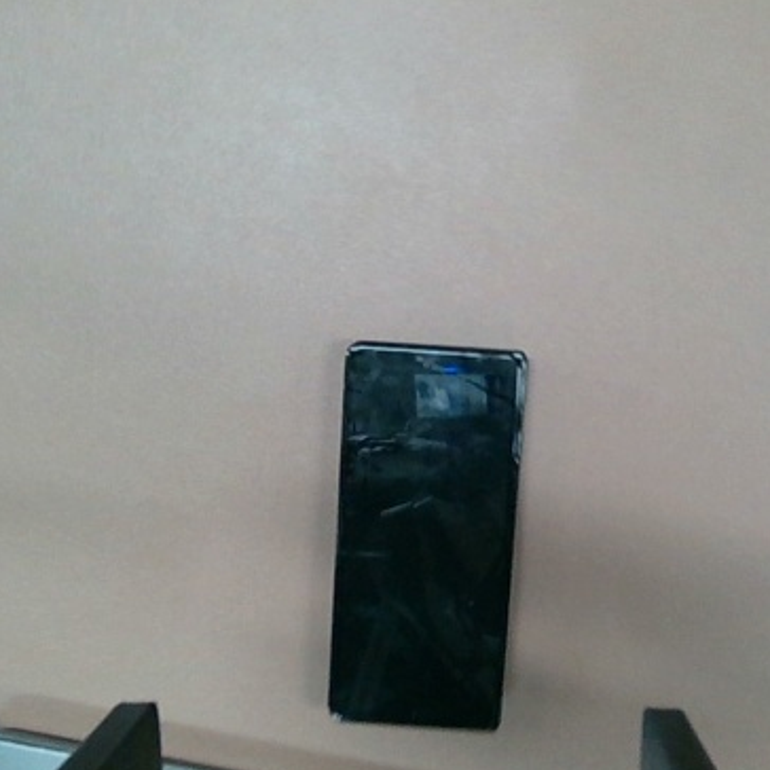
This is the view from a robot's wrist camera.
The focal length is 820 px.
How long is the slab phone at column 428, row 534 in reality?
[A] 0.31m
[B] 0.16m
Answer: B
Teleop here, how wide is the slab phone at column 428, row 534 so I can set the jaws?
[A] 0.04m
[B] 0.07m
[C] 0.02m
Answer: B
What distance is the slab phone at column 428, row 534 from the camera at?
[A] 0.54m
[B] 0.33m
Answer: B
